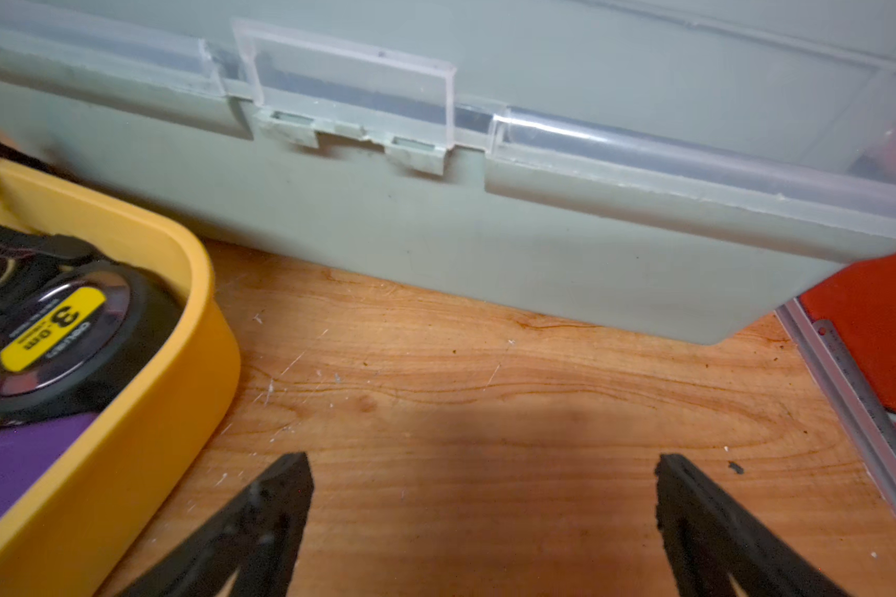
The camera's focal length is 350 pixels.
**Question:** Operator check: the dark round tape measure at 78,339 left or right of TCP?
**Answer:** left

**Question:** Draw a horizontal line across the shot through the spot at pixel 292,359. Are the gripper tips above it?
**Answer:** no

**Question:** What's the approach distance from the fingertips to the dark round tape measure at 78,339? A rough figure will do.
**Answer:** 47 mm

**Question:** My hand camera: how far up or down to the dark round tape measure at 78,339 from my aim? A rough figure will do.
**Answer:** up 7 mm

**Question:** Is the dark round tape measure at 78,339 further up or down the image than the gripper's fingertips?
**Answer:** up

